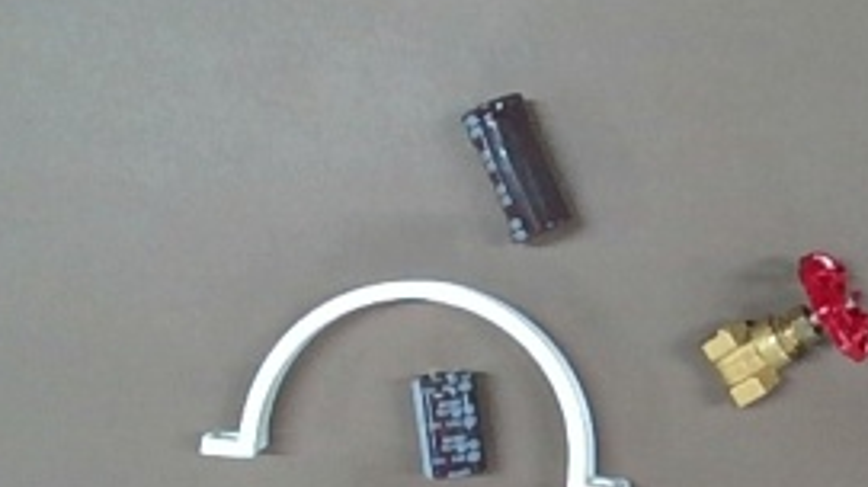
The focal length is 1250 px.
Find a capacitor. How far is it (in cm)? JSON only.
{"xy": [520, 165], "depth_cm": 54.8}
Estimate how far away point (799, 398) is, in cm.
58.1
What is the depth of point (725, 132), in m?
0.564
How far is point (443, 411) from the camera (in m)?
0.571
